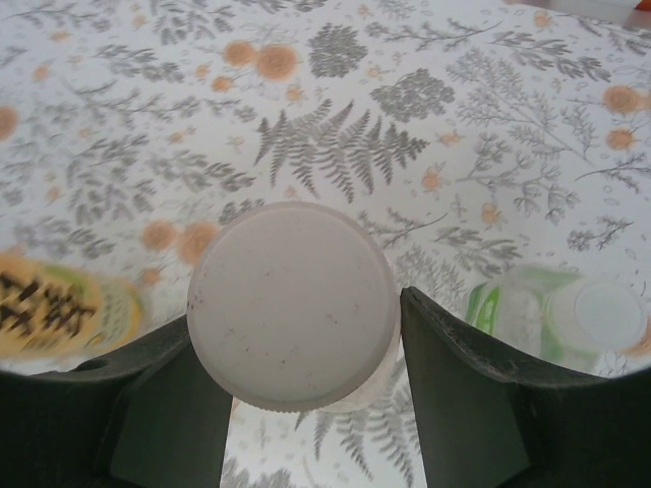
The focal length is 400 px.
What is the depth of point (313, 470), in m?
0.308
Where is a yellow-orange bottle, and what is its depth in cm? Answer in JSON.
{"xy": [51, 305], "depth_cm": 23.5}
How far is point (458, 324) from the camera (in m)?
0.104
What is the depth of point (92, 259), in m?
0.365
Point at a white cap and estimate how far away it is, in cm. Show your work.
Position in the image: (293, 303)
Opposite edges: (187, 307), (400, 307)
Span in pixels = 400 - 187 = 213 px
Real span ≈ 4.8 cm
Distance = focal length * real span / span in pixels = 400 * 4.8 / 213 = 9.0 cm
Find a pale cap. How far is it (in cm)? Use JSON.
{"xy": [600, 310], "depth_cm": 17.1}
